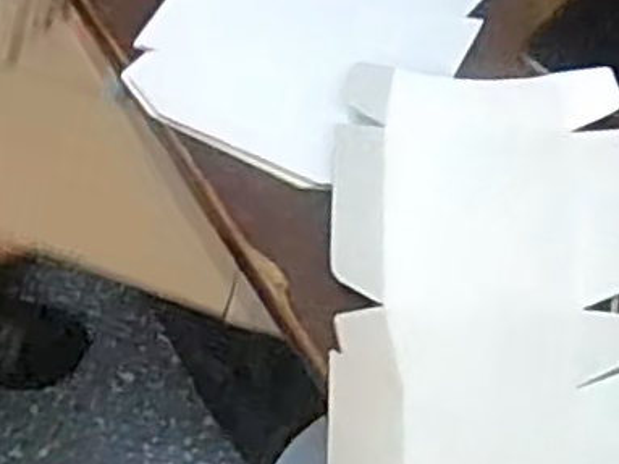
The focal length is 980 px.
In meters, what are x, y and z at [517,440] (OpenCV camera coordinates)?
(0.107, 0.107, 0.495)

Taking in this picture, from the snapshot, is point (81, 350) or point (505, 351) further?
point (81, 350)

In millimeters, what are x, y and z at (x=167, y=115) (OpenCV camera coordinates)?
(-86, -71, 603)

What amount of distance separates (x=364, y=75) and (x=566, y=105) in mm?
119

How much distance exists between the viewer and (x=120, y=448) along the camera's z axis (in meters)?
1.302

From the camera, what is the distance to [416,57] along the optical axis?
0.600m

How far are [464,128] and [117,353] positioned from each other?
2.925 ft

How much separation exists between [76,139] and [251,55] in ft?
1.256

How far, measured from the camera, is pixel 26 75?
952 millimetres

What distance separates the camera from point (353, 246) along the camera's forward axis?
54.0cm

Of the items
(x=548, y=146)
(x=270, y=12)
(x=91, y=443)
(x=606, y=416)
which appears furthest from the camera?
(x=91, y=443)

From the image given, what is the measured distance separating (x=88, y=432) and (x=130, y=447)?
63 millimetres

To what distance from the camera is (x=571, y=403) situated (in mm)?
496

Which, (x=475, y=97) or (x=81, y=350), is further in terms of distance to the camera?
(x=81, y=350)

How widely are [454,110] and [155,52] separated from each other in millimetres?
191

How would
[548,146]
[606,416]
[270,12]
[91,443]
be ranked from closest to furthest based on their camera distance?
[606,416] → [548,146] → [270,12] → [91,443]

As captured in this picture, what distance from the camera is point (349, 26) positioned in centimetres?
61.6

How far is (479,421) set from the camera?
0.502m

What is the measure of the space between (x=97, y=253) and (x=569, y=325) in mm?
552

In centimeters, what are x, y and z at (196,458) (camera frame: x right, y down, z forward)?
(-14.7, 29.6, 128.6)

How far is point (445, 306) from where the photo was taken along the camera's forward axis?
0.531m

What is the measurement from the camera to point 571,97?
1.845 ft

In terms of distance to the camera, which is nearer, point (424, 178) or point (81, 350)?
point (424, 178)
